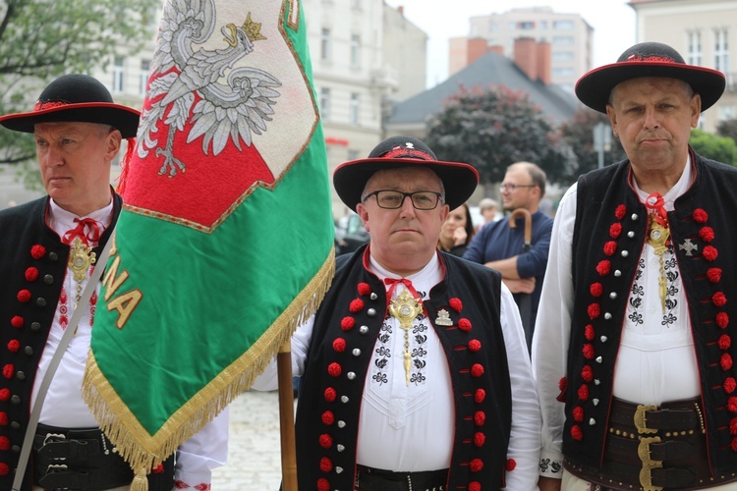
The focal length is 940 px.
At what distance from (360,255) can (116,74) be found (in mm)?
34415

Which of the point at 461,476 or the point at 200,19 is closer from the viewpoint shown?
the point at 200,19

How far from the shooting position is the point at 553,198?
3525 cm

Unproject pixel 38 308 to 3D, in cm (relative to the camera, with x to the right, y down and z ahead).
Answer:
(-125, 24, 355)

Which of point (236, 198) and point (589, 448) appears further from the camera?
point (589, 448)

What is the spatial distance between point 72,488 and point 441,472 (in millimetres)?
1352

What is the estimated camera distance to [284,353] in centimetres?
310

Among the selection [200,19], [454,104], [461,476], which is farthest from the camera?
[454,104]

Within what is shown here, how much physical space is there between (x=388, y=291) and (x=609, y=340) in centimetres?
86

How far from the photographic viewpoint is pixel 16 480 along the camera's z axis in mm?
3371

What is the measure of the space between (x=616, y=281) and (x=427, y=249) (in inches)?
28.6

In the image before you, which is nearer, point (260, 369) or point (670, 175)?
point (260, 369)

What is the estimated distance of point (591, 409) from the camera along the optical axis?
11.6ft

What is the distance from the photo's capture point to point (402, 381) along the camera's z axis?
11.3ft

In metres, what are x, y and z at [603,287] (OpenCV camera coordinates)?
(0.90, 0.16, 3.60)

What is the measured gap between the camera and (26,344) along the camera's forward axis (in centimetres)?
352

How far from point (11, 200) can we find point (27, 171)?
11.8m

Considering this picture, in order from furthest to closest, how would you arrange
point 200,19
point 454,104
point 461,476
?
point 454,104 → point 461,476 → point 200,19

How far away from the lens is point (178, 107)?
2.88 metres

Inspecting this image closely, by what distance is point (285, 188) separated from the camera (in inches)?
119

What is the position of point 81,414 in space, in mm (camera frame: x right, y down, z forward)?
(-1059, 624, 3449)

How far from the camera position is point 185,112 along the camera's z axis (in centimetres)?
288

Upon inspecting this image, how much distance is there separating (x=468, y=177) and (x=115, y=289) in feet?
5.00
